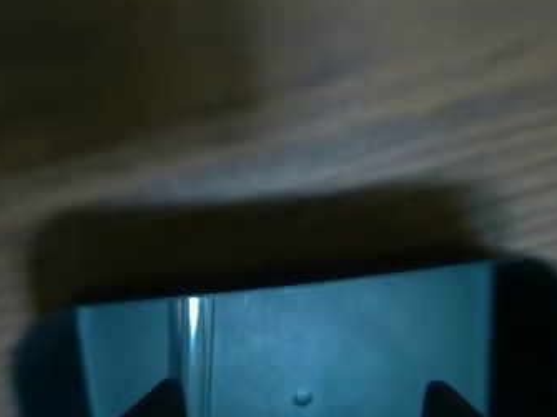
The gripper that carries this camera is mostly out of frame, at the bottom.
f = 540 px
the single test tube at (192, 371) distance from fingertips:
12.3 cm
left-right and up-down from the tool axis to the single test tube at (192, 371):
left: 4.8 cm and down: 7.4 cm
